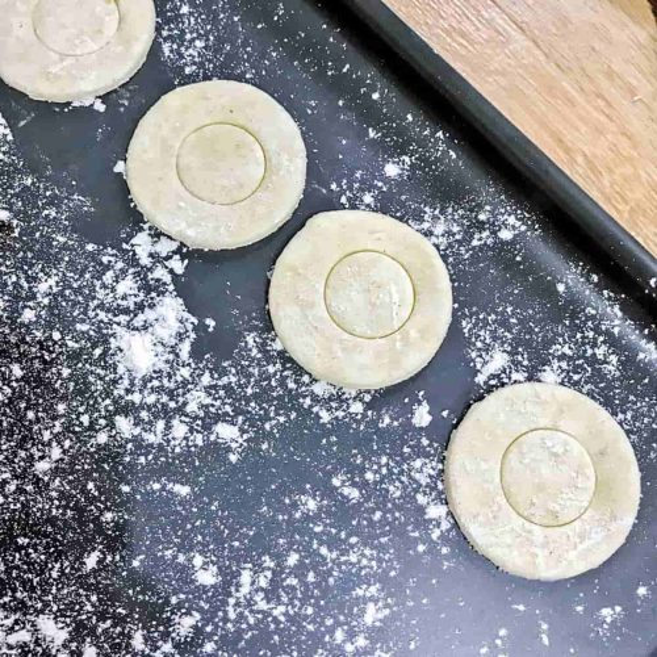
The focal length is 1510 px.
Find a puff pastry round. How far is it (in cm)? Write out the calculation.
Position in the image: (543, 481)
Endpoints: (477, 405), (606, 557)
Span in the image = sqrt((606 - 477)**2 + (557 - 405)**2) = 199 px
Actual span ~ 7.4 cm
Depth = focal length * actual span / span in the image = 1510 * 7.4 / 199 = 56.2 cm
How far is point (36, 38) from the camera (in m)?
0.572
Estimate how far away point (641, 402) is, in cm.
58.1
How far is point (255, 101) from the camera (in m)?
0.577
